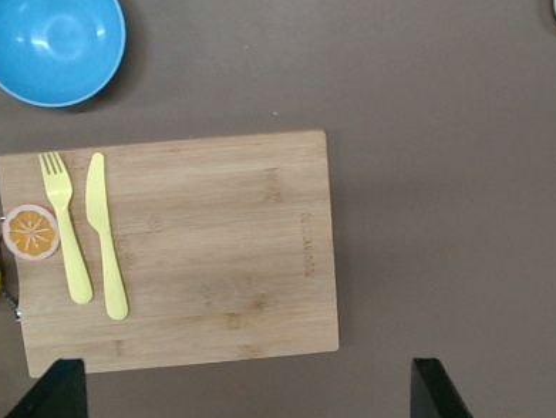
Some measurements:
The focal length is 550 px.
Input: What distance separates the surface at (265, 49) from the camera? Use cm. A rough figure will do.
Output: Its depth is about 54 cm.
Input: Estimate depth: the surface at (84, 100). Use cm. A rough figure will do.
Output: I'd say 55 cm.
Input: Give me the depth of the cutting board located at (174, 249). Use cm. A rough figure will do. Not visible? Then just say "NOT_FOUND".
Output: 57 cm from the camera.
